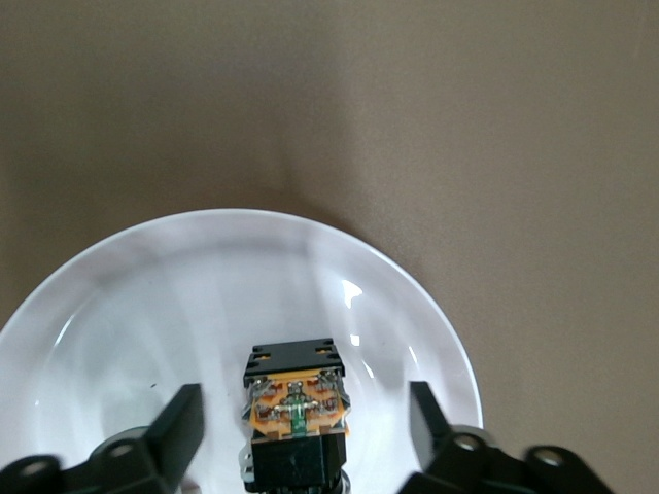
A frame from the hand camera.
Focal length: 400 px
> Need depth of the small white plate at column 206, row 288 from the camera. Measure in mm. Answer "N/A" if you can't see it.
149 mm
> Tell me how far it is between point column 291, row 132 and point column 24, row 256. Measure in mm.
110 mm
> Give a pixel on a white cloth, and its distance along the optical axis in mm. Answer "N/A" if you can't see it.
N/A
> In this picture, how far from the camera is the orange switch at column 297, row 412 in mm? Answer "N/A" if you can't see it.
132 mm
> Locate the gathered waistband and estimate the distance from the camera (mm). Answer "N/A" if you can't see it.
N/A
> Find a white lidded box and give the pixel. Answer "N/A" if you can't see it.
N/A
